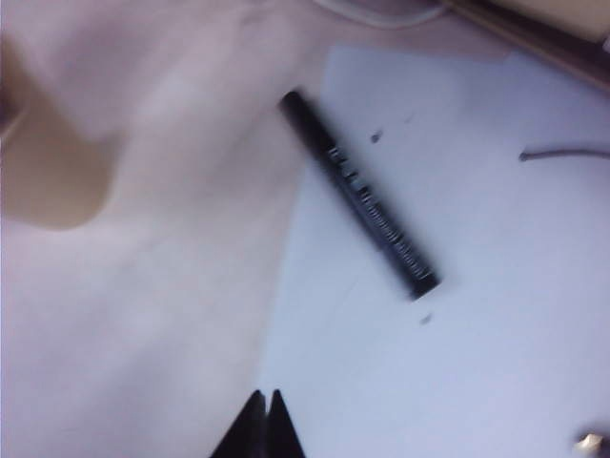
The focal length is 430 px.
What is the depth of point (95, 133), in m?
0.27
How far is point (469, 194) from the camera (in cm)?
24.5
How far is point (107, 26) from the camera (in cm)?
29.7
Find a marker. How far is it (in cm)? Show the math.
Position in the image: (358, 193)
Edges: (289, 94), (429, 291)
Apparent size = √((429 - 289)² + (291 - 94)²) = 242 px
True size ≈ 13.9 cm
Distance = focal length × true size / apparent size = 430 × 13.9 / 242 = 24.7 cm
